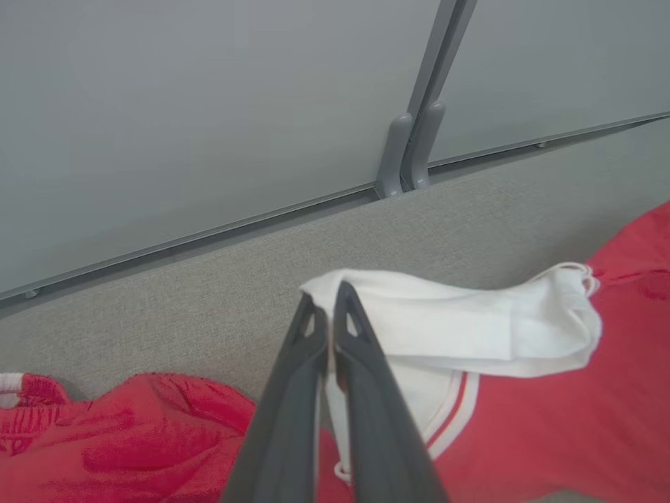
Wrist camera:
Range to the point at (460,212)? I need it in m. Round it.
Maybe 0.36 m.
Looking at this photo, what's the depth of the point at (600,202)? I need it in m. Round it.
Maybe 0.39 m.
Give the depth of the point at (427,246) relative to the camera. I need it in m. Round it.
Depth: 0.33 m.
depth check: the point at (32,369) vs the point at (497,216), which is farther
The more distant is the point at (497,216).
depth of the point at (385,258)
I need it in m. Round it.
Somewhere near 0.32 m.
Estimate how far from the lens the point at (105,314) is. I need it in m. Round it.
It's about 0.27 m away.
